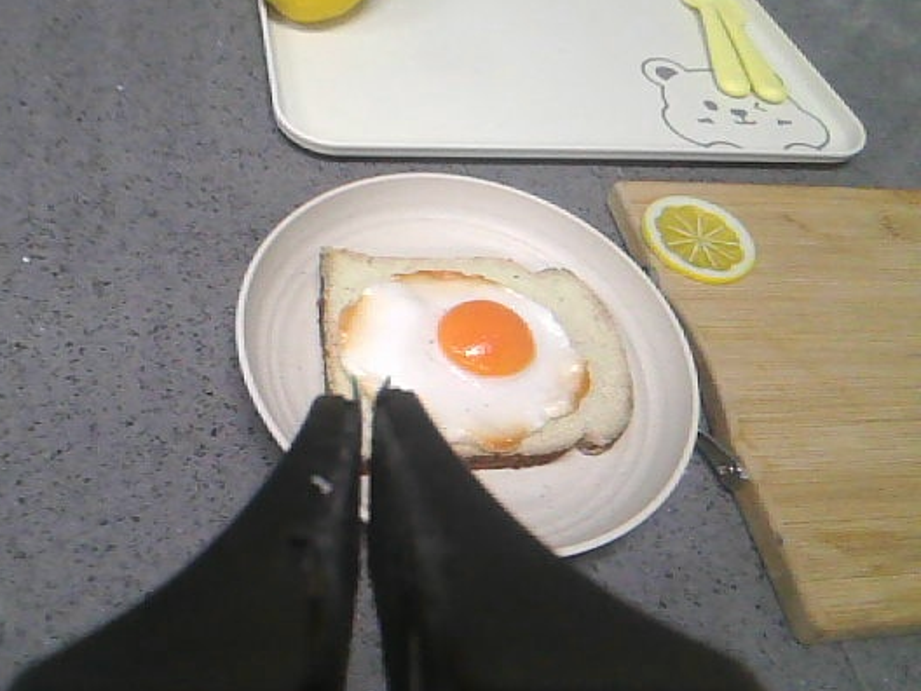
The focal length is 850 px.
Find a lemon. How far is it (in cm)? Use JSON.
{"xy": [695, 234], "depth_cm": 44.3}
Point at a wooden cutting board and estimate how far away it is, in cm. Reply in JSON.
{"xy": [806, 348], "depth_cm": 40.7}
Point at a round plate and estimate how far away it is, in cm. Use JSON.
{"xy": [578, 501], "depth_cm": 34.0}
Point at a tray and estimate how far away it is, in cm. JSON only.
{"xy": [524, 42], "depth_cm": 57.5}
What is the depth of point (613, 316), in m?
0.399
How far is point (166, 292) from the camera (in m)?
0.384
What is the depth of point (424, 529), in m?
0.081
